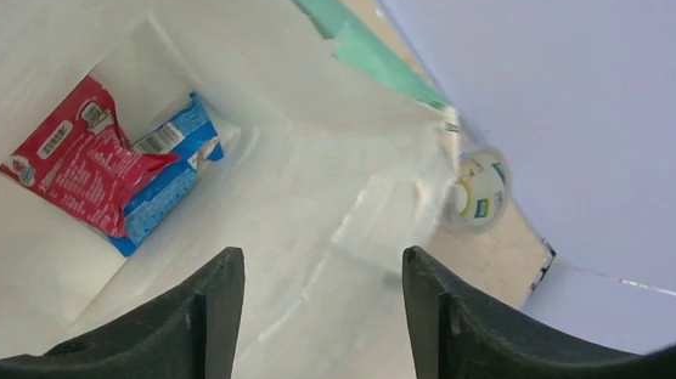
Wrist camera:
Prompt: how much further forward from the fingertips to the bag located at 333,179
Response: 8.4 centimeters

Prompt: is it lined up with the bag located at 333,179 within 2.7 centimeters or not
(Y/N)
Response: N

